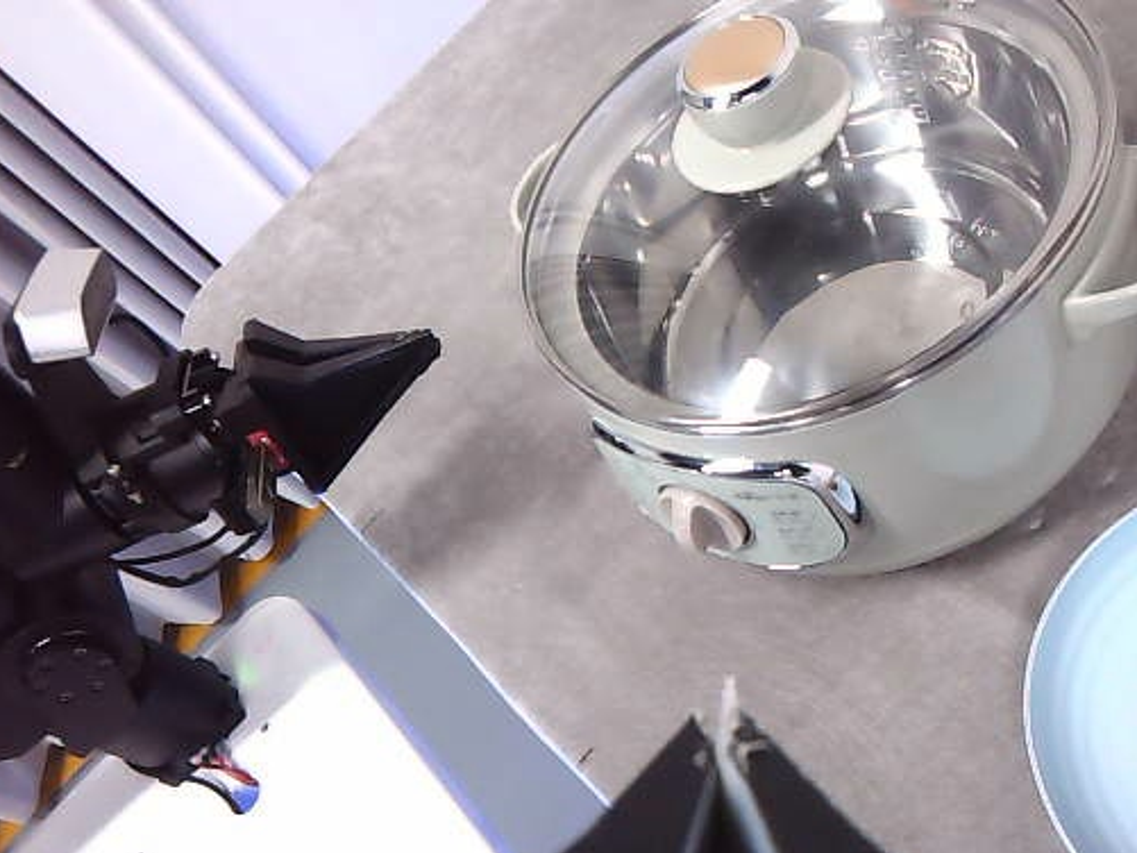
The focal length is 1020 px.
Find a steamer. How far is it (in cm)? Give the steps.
Location: (931, 477)
Edges: (608, 464), (1105, 62)
Apparent size = sqrt((1105 - 608)^2 + (464 - 62)^2) = 639 px
Real size: about 24.2 cm
Depth = focal length * real size / apparent size = 1020 * 24.2 / 639 = 38.6 cm
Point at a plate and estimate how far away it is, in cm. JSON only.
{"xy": [1135, 659], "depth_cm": 39.6}
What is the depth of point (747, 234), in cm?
51.5
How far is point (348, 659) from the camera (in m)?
0.571
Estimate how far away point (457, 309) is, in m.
0.661
